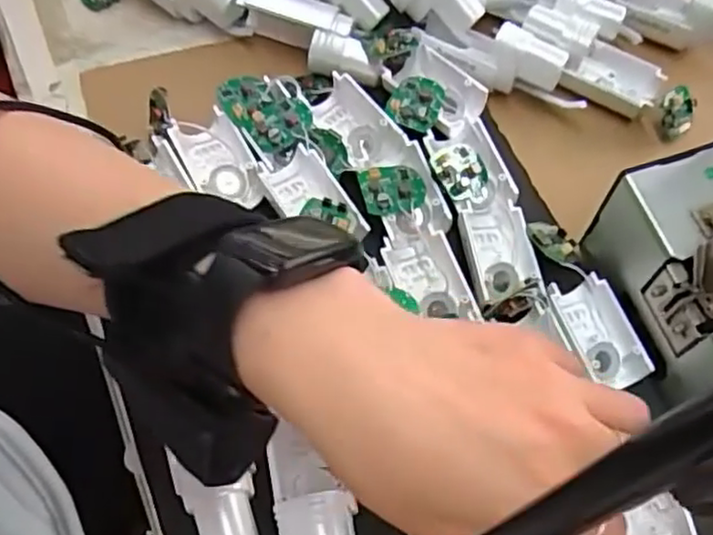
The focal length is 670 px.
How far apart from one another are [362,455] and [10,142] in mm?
166

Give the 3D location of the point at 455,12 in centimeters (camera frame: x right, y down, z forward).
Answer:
(5.9, -15.1, 40.7)

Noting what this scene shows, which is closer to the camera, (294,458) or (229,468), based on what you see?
(229,468)

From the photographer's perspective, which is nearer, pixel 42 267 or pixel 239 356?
pixel 239 356

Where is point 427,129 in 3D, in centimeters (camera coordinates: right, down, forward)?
(4.0, -7.6, 38.0)

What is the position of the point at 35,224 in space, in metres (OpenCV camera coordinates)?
(-0.113, -0.015, 0.251)

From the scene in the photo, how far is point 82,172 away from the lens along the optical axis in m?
0.254

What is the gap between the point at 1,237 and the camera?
250 millimetres

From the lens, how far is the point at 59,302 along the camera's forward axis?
266mm

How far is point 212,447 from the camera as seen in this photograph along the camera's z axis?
0.230 m

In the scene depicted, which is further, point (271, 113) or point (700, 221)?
point (271, 113)

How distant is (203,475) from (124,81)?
0.962ft

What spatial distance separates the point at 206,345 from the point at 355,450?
0.057 m

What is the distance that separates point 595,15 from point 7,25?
1.203 feet

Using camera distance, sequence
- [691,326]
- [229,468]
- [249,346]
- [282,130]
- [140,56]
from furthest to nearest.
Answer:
[140,56] → [282,130] → [691,326] → [229,468] → [249,346]

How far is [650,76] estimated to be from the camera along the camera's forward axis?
0.413 meters

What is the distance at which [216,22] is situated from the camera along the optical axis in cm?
43.7

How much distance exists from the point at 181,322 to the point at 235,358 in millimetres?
25

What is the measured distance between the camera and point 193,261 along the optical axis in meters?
0.208

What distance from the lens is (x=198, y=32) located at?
446mm

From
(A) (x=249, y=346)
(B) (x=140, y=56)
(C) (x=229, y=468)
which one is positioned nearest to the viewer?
(A) (x=249, y=346)

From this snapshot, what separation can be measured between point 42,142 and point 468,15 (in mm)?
256

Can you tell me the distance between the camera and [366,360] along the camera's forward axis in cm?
19.4
